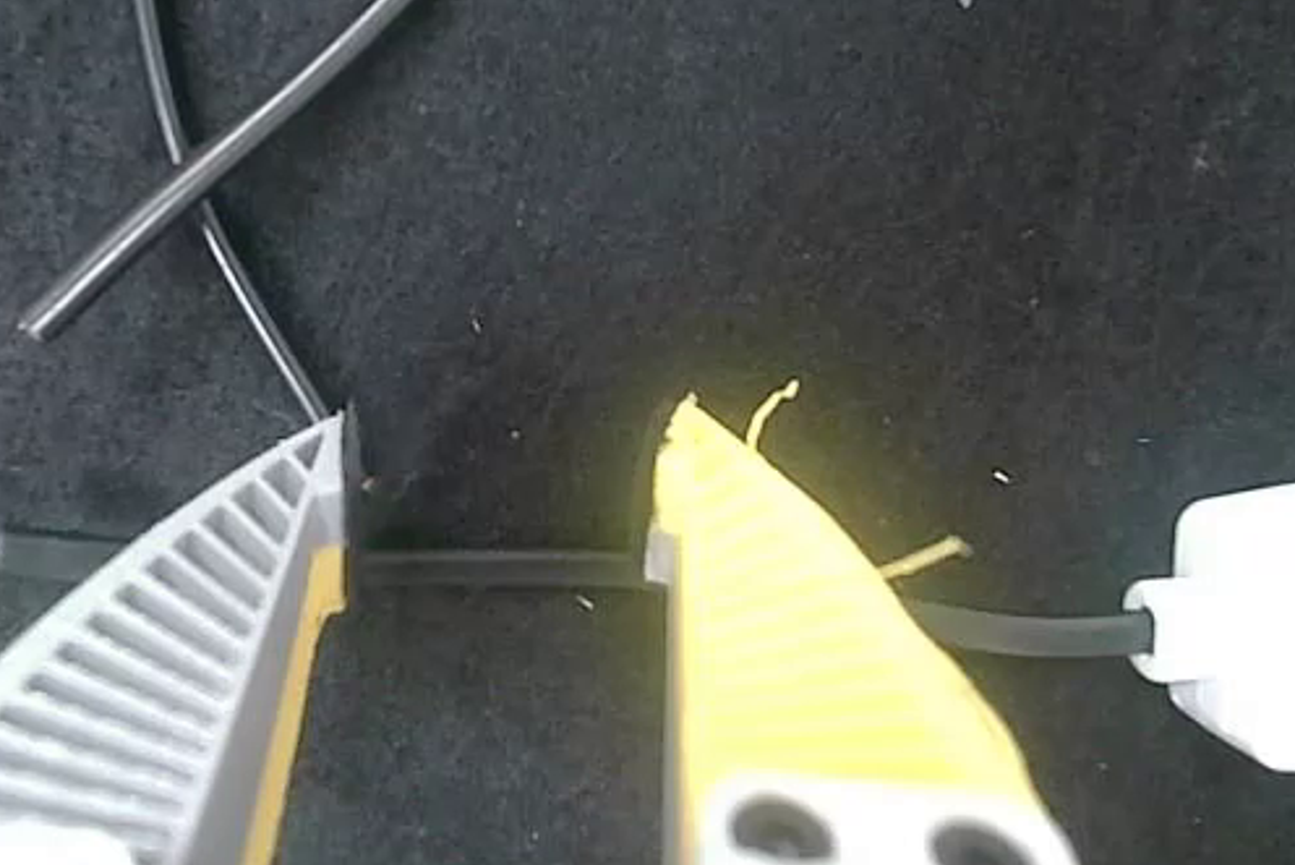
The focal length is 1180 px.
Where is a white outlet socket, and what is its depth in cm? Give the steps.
Location: (1251, 618)
Endpoints: (1232, 495), (1232, 746)
Span in the image = 746 - 495 = 251 px
True span ≈ 2.9 cm
Distance = focal length · true span / span in the image = 1180 · 2.9 / 251 = 13.6 cm
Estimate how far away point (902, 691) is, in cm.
8.6
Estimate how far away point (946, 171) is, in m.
0.144
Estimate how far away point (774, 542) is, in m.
0.102
